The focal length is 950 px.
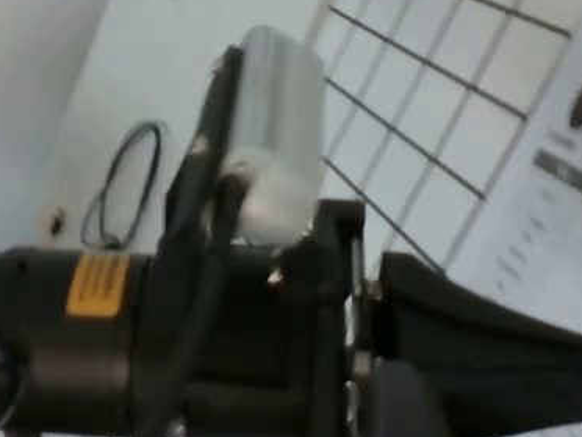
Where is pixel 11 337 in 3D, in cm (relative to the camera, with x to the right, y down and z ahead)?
(-8.1, 3.5, 27.2)

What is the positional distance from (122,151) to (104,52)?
255 millimetres

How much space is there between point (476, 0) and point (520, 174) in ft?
0.396

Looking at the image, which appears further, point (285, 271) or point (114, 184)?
point (114, 184)

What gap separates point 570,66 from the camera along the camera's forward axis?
0.436 m

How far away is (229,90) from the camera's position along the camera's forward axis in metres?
0.266

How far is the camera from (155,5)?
3.444 feet

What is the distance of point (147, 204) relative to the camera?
0.876 m

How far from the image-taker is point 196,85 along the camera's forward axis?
0.861 metres

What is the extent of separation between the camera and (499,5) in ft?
1.629

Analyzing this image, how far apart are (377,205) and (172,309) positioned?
0.287 meters

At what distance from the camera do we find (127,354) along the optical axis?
0.267m

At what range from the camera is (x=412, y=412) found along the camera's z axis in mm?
103

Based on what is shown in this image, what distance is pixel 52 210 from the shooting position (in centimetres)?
118.3

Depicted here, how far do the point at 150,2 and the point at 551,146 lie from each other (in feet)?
2.382

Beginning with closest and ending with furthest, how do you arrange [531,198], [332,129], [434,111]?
[531,198], [434,111], [332,129]

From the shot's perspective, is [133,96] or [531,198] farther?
[133,96]

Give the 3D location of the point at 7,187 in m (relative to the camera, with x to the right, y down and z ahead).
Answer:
(-0.500, -0.054, 1.639)

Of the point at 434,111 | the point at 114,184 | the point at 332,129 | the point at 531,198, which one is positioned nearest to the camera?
the point at 531,198

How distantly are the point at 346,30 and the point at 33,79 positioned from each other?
101.8 cm

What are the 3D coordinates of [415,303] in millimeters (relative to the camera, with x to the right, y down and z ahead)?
(34, 23, 265)

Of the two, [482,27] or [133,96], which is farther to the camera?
[133,96]

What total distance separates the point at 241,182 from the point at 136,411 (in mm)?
76
